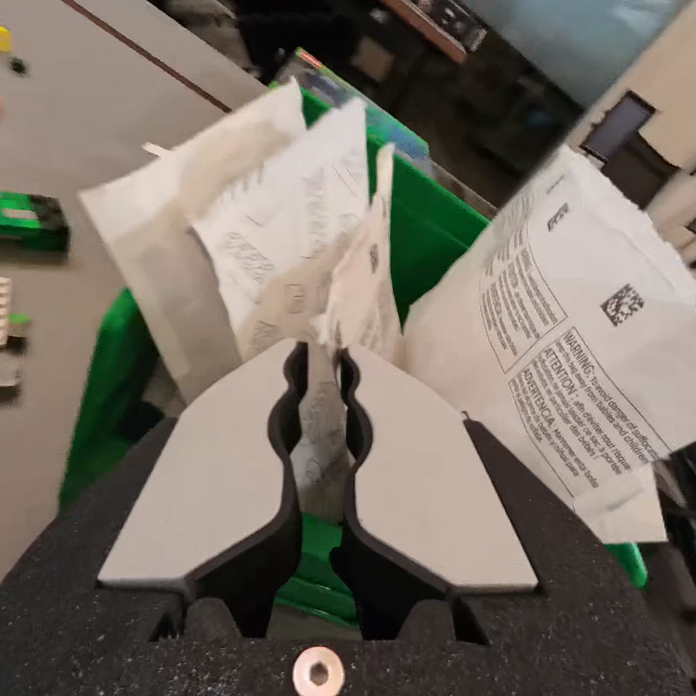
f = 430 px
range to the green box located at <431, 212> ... 36.3 cm
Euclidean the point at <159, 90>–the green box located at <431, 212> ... 34.7 cm
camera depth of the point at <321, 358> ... 14.7 cm
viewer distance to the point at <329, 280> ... 16.6 cm
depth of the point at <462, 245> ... 37.7 cm
